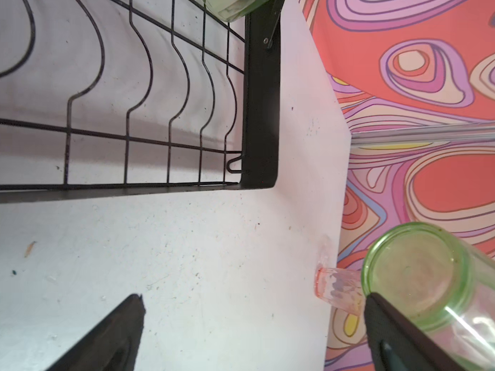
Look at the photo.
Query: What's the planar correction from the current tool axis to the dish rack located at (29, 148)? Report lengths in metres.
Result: 0.126 metres to the left; 0.039 metres up
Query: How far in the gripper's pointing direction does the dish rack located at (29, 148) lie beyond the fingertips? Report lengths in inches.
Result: 2.6 inches
